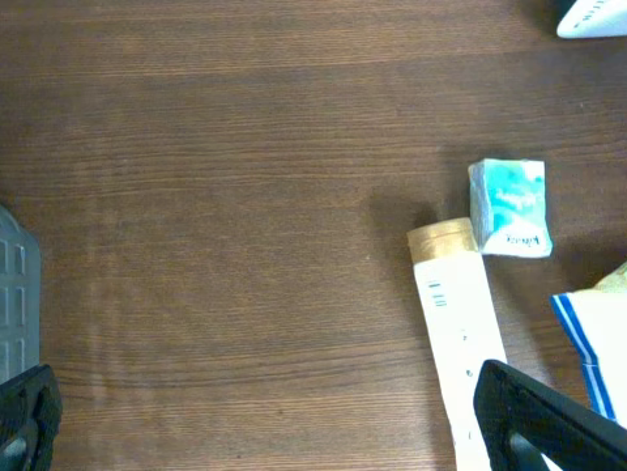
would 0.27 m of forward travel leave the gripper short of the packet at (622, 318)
No

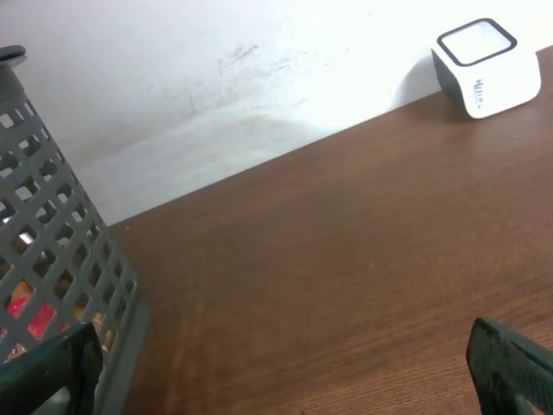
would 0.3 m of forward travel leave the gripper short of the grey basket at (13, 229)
No

